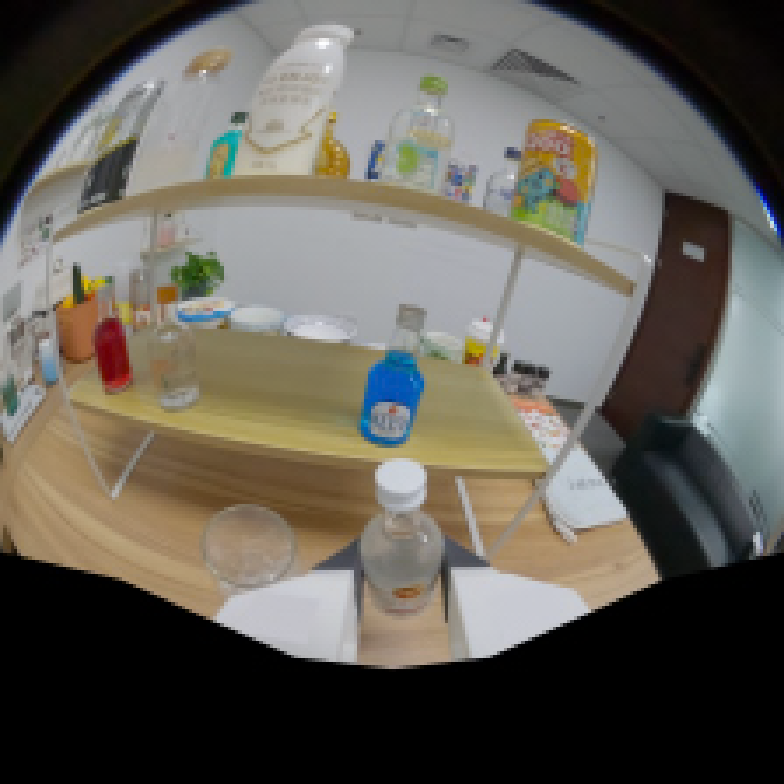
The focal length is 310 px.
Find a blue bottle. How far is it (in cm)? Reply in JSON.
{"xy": [397, 386], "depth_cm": 20.0}
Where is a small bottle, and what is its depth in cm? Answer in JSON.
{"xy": [400, 551], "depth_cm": 10.4}
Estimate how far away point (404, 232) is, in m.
1.74
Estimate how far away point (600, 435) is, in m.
2.19
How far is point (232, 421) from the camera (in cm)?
20.9
